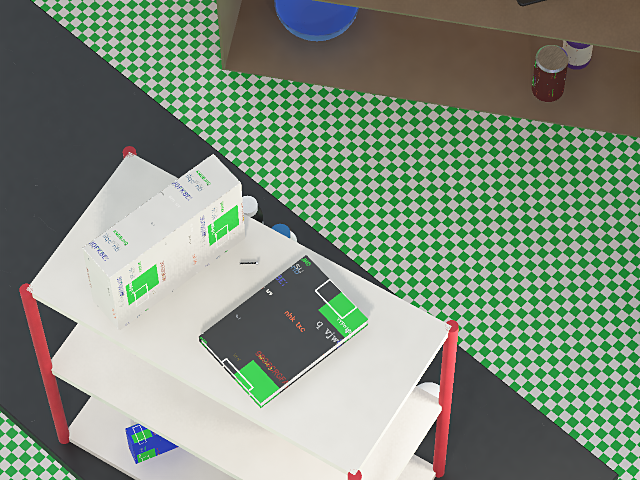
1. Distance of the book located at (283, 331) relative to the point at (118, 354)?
0.36 meters.
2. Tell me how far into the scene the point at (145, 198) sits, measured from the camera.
3.19 meters.
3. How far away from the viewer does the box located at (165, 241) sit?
3.00 meters.
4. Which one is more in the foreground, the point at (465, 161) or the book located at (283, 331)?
The book located at (283, 331).
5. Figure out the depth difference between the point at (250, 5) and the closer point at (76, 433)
1.49 meters.
